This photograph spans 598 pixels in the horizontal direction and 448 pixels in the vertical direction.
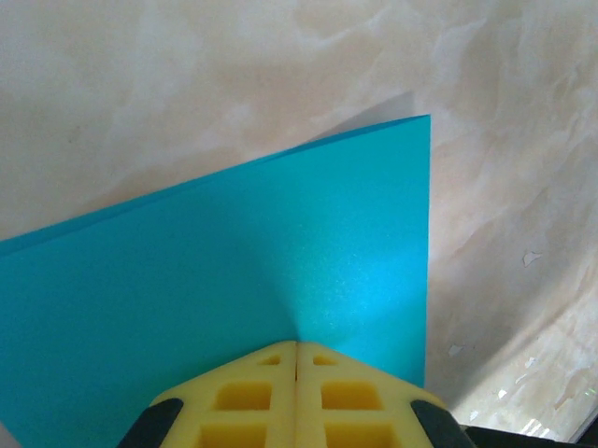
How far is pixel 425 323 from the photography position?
118 millimetres

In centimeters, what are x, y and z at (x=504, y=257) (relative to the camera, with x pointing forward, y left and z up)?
(14.1, -8.2, -1.2)

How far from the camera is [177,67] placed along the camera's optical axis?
6.0 cm

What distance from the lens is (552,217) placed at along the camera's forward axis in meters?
0.15

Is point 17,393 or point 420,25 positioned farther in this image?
point 420,25

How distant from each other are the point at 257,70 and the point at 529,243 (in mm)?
137

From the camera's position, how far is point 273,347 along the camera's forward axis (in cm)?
8.6

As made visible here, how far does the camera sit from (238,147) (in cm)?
7.0

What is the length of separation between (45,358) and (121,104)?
0.04 metres

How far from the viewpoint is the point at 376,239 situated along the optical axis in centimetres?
9.4

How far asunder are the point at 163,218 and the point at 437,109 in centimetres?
7.5

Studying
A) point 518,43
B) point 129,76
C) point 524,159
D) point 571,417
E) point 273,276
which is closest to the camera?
point 129,76

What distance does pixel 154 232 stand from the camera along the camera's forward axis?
2.49 inches

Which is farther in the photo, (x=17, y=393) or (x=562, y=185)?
(x=562, y=185)

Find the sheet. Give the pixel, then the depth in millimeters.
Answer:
[234, 261], 74 millimeters

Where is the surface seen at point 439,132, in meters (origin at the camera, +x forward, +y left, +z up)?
(0.100, -0.040, 0.026)

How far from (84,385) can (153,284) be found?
22mm

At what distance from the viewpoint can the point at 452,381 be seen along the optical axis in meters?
0.15
